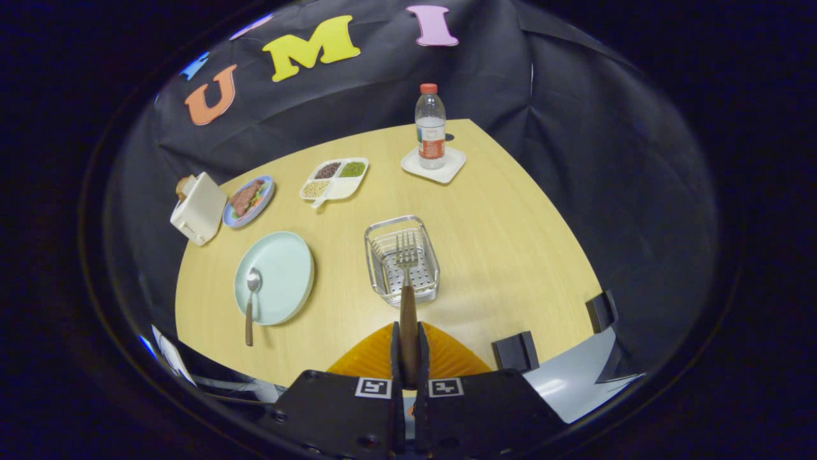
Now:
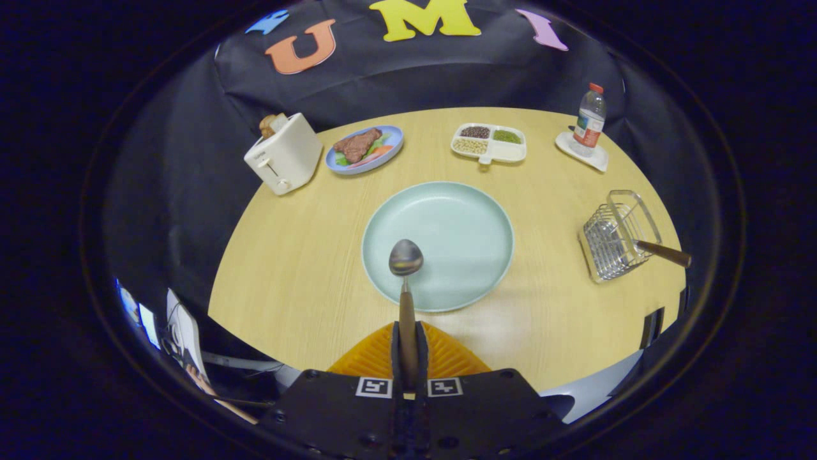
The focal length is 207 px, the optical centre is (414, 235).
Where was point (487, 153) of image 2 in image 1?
[323, 194]
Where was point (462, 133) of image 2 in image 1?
[317, 174]
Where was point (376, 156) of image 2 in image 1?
[254, 208]
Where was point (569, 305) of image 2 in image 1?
[365, 329]
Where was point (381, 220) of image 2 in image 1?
[246, 266]
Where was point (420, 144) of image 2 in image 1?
[285, 190]
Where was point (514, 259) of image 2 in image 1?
[319, 291]
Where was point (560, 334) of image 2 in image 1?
hidden
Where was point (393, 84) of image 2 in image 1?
[282, 126]
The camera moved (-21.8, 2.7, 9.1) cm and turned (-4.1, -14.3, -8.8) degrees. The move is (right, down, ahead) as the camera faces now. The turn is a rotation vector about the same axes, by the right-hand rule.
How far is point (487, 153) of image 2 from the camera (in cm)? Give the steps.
In image 1: (323, 194)
Lens distortion: too large to triangulate
Depth ≈ 35.8 cm
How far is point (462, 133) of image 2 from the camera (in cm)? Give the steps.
In image 1: (317, 174)
Lens distortion: too large to triangulate
Depth ≈ 42.8 cm
